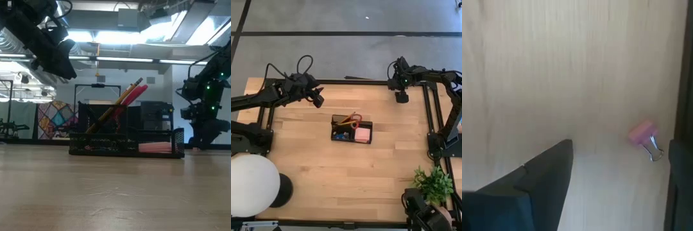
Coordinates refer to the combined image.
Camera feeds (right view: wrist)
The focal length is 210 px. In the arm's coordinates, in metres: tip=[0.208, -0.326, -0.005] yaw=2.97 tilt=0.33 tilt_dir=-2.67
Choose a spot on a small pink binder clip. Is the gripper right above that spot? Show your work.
Small pink binder clip: pixel (643, 136)
Going straight down, the gripper lands at: (616, 149)
Error right in the picture ≈ 0.014 m
Error up in the picture ≈ 0.007 m
Picture right, in the arm's axes = (cos(yaw), sin(yaw)) = (cos(2.97), sin(2.97)) = (-0.985, 0.171)
Picture up, in the arm's axes = (-sin(yaw), cos(yaw)) = (-0.171, -0.985)
Move = error right × picture right + error up × picture up = 0.014 × (-0.985, 0.171) + 0.007 × (-0.171, -0.985) = (-0.015, -0.005) m
New position = tip + move = (0.208, -0.326) + (-0.015, -0.005) = (0.193, -0.331) m
Distance to move = √((-0.015)² + (-0.005)²) = 0.016 m
Lined up (within 0.02 m)? 0.016 < 0.02, so yes
